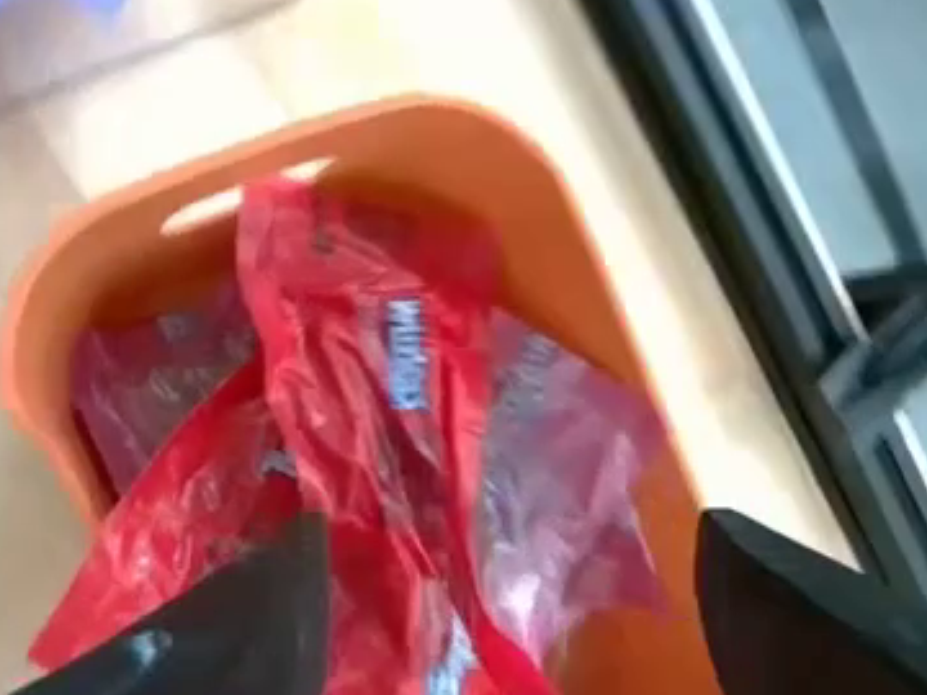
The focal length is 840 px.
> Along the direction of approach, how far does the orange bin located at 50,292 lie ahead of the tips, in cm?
3.3 centimeters
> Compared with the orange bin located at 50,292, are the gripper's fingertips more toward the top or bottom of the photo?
bottom
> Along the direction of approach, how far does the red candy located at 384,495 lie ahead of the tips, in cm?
4.2 centimeters
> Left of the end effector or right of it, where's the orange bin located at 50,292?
left
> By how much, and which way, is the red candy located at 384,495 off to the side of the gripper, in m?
0.024 meters to the left
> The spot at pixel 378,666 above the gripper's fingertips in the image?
no
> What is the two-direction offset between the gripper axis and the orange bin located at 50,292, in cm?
7.4 centimeters to the left; 2.7 centimeters up
